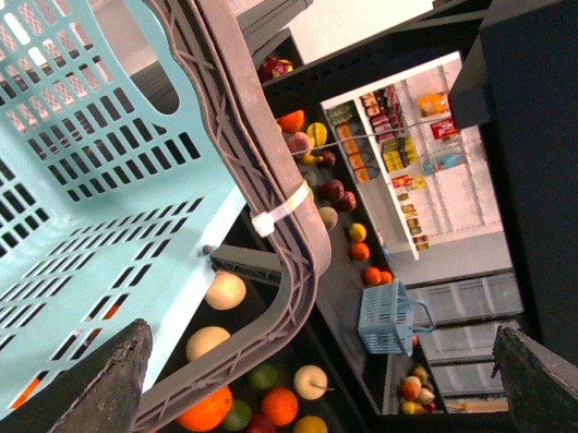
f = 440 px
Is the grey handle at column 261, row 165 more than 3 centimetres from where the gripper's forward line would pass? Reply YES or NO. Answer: NO
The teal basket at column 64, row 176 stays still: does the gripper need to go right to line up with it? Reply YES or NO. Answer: NO
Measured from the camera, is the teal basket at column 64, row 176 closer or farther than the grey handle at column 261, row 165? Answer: Farther
